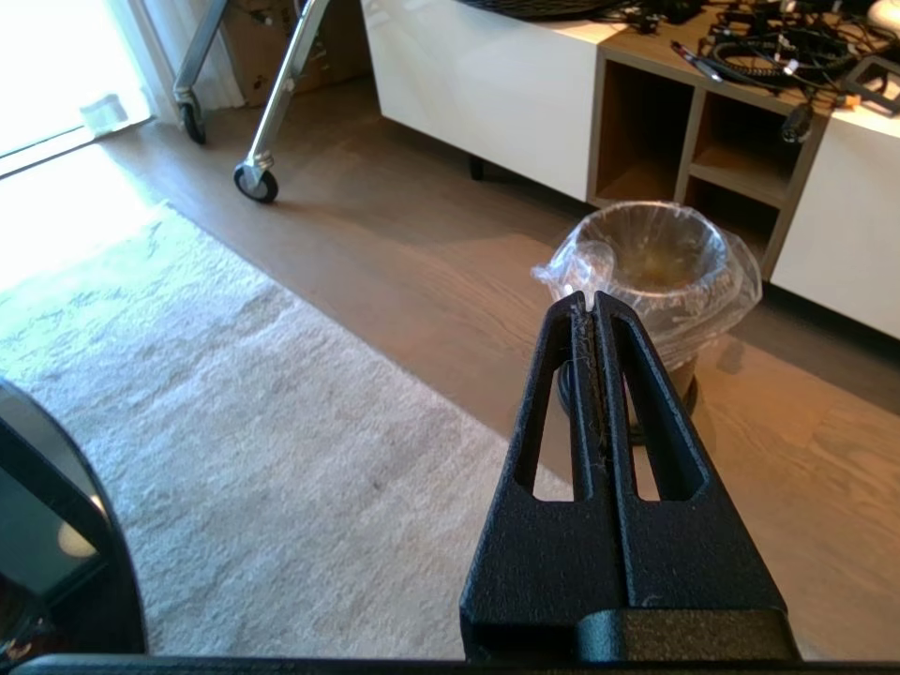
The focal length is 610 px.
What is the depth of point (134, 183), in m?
1.485
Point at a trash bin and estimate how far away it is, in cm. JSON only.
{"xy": [657, 259], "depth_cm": 92.0}
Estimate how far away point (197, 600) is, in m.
0.802
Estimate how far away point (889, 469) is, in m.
0.937
